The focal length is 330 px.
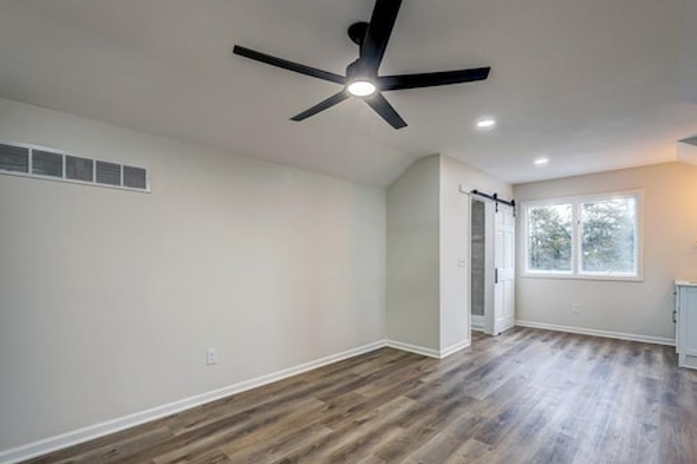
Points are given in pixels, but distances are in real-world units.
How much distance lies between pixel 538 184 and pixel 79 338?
6.59 metres

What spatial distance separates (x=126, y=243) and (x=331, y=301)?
7.53 ft

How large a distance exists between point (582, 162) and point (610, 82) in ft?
8.39

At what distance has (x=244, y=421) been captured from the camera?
264 centimetres

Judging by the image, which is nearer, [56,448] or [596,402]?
[56,448]

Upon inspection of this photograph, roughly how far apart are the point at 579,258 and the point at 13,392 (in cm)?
691

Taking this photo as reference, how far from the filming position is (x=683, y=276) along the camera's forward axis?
456 centimetres

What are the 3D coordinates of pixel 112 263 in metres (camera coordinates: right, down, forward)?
(-1.84, 0.26, 2.63)

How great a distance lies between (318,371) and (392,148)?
2.79 meters

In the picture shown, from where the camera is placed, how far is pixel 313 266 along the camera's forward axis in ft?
13.2

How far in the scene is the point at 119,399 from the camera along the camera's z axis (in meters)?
2.57

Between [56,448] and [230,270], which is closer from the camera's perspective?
[56,448]

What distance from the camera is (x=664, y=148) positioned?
4.13 meters

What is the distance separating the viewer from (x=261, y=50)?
2.20 meters

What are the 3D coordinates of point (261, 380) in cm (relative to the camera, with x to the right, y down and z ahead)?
(-91, 156, 339)

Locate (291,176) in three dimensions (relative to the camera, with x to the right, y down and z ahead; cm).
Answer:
(-65, -62, 390)

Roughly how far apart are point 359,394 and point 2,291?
282 cm

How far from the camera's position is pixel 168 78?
2423mm

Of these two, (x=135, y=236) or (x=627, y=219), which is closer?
(x=135, y=236)

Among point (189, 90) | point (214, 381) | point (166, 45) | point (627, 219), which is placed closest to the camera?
point (166, 45)

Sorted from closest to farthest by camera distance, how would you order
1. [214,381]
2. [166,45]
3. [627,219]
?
[166,45], [214,381], [627,219]

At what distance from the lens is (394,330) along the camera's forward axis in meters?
4.72

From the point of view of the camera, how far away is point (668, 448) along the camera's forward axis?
2.19 m
